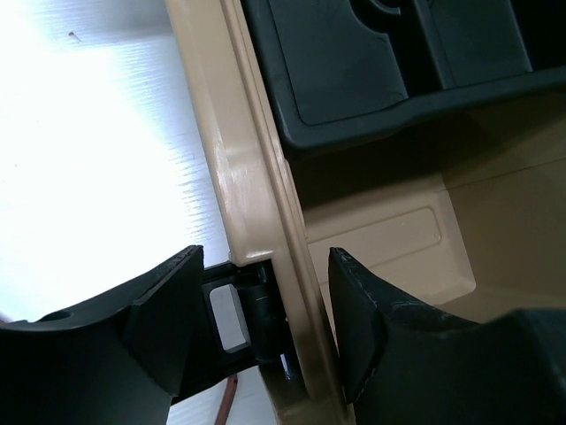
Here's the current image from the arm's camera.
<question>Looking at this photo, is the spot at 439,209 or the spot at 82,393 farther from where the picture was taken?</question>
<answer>The spot at 439,209.</answer>
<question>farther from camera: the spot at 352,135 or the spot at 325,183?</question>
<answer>The spot at 325,183.</answer>
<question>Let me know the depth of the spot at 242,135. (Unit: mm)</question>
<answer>122 mm.</answer>
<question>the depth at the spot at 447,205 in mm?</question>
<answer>326 mm.</answer>
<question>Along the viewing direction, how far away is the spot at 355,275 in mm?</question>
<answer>106 mm.</answer>
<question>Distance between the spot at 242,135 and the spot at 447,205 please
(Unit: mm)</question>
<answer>268 mm.</answer>
